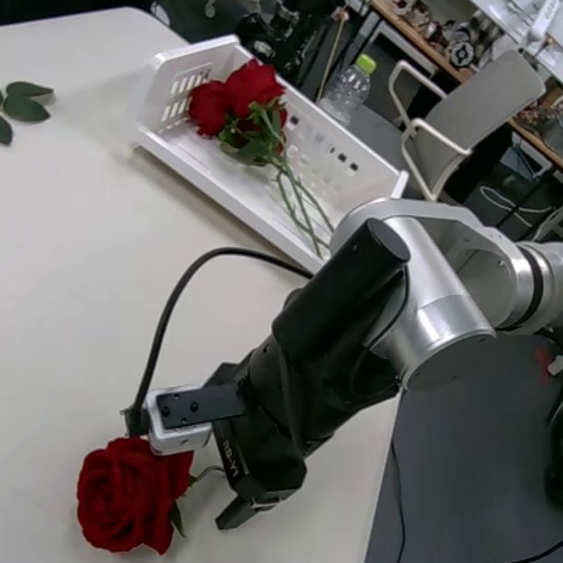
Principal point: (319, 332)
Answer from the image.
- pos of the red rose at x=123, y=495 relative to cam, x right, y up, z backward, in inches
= (-5.4, -4.5, -15.0)
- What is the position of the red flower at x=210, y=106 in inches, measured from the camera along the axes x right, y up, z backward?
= (-6.3, 13.1, -31.7)
